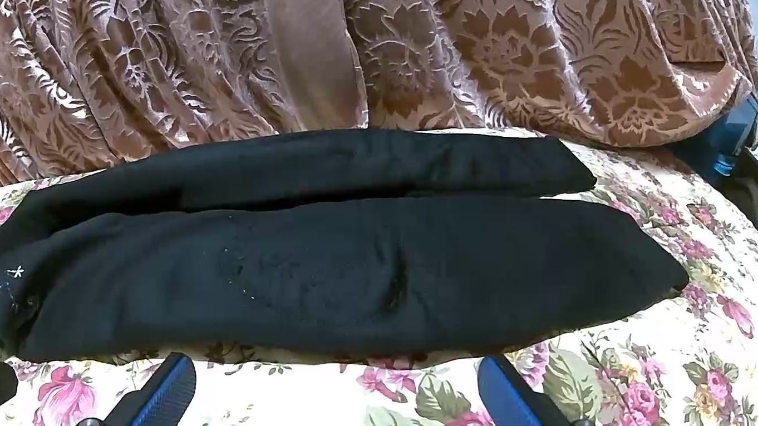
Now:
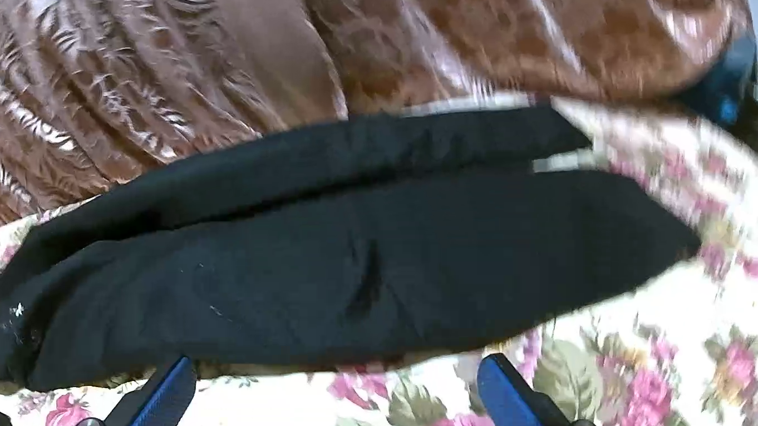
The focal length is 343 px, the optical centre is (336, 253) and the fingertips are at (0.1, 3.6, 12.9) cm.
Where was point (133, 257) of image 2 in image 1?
[146, 234]
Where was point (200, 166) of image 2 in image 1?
[220, 153]
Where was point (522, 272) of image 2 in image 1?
[533, 288]
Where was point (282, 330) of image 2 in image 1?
[308, 321]
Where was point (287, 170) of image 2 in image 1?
[310, 168]
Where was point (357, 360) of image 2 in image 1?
[384, 354]
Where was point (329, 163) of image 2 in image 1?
[352, 168]
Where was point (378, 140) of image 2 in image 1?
[399, 152]
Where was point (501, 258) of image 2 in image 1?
[515, 274]
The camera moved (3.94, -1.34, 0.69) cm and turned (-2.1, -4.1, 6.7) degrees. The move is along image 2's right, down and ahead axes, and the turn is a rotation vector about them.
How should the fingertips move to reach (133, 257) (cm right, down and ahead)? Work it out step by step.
In image 1: (146, 234)
Lens distortion: too large to triangulate
Depth ≈ 29.0 cm
Right of the camera ≈ -19.6 cm
Down from the camera ≈ 0.4 cm
Offset = (right, down, depth) - fingertips = (-19.6, 0.4, 29.0) - (0.1, 3.6, 12.9) = (-19.7, -3.2, 16.1) cm
Would closing now pinch that exact spot? no
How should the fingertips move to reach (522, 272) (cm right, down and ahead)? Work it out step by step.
In image 1: (533, 288)
Lens distortion: too large to triangulate
Depth ≈ 21.3 cm
Right of the camera ≈ 12.9 cm
Down from the camera ≈ 1.3 cm
Offset = (right, down, depth) - fingertips = (12.9, 1.3, 21.3) - (0.1, 3.6, 12.9) = (12.8, -2.3, 8.4) cm
Would closing now pinch that exact spot? no
